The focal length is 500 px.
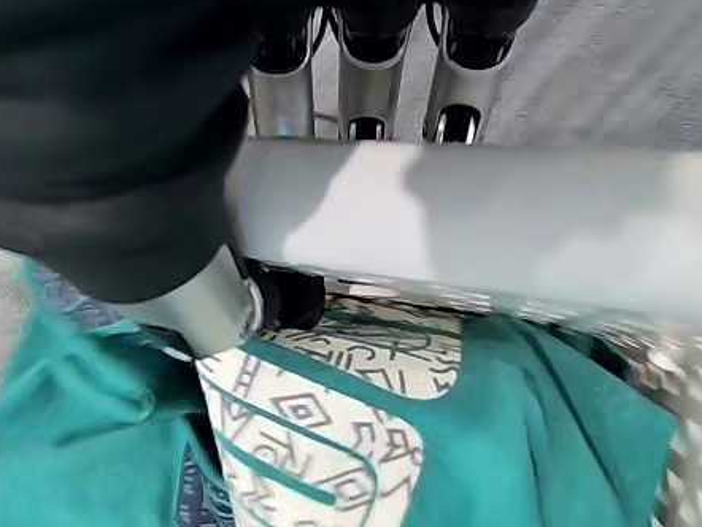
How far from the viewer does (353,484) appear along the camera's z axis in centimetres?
10.6

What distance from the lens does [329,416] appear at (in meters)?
0.105

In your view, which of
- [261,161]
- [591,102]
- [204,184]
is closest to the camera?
[204,184]

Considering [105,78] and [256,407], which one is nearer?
[105,78]

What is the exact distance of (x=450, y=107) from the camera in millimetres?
137

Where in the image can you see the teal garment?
[318, 502]

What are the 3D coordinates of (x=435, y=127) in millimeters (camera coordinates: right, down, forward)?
(23, -38, 142)

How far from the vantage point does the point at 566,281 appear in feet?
0.267

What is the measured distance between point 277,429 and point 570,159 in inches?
2.97

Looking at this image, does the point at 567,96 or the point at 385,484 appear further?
the point at 567,96

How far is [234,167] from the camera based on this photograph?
0.092 meters

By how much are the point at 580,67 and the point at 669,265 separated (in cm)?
54.7

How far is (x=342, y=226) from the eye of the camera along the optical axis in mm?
88

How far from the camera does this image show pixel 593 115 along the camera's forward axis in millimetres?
538

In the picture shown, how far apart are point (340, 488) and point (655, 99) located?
22.05 inches

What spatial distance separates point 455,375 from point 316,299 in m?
0.037

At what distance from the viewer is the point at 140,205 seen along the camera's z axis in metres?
0.060

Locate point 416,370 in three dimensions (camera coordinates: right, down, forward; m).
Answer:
(0.015, 0.024, 0.115)
